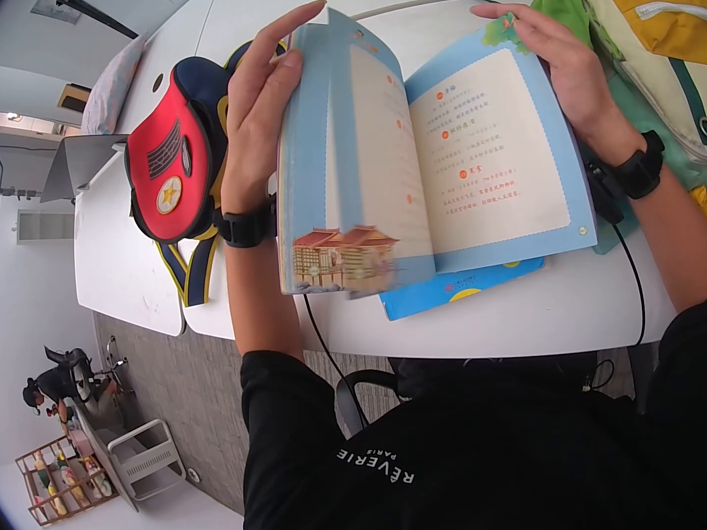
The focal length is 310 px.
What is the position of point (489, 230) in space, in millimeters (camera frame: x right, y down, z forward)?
(115, -29, 239)

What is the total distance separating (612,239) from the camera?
0.231 meters

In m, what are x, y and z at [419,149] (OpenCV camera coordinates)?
(0.063, -0.112, 0.275)

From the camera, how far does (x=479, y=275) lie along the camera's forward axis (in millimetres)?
287

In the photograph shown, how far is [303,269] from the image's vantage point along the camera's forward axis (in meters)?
0.196

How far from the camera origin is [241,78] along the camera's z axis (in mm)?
171

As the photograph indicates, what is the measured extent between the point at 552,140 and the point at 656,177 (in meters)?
0.093

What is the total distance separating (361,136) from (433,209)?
125 millimetres

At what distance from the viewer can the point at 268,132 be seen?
7.30 inches

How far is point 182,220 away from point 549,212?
465 millimetres

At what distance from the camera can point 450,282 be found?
29.8cm

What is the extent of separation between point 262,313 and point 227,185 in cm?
14.2

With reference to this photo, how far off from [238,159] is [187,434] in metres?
2.755

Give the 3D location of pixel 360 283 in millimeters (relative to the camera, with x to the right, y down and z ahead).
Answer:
(4, 10, 168)

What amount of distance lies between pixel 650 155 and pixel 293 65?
0.892ft

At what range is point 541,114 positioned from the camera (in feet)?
0.583

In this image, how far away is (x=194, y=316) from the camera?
21.44 inches

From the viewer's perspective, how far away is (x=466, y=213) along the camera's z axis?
0.251 m
